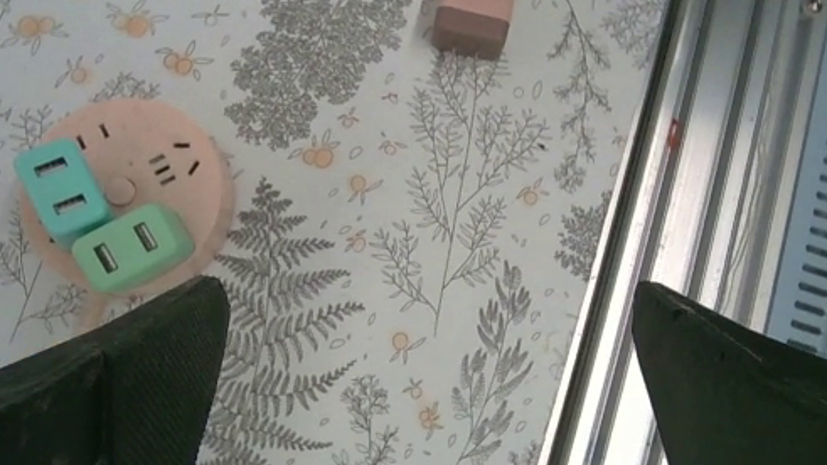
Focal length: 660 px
Question: If this image were shown on a transparent display and viewed from its back, is the metal rail at (x=765, y=142) to the right or left of the round socket at (x=142, y=184)?
Answer: left

Question: If this photo were printed on thin paper and viewed through the back against a light, would the metal rail at (x=765, y=142) appear to the left or right of the round socket at (x=142, y=184)?
Answer: left

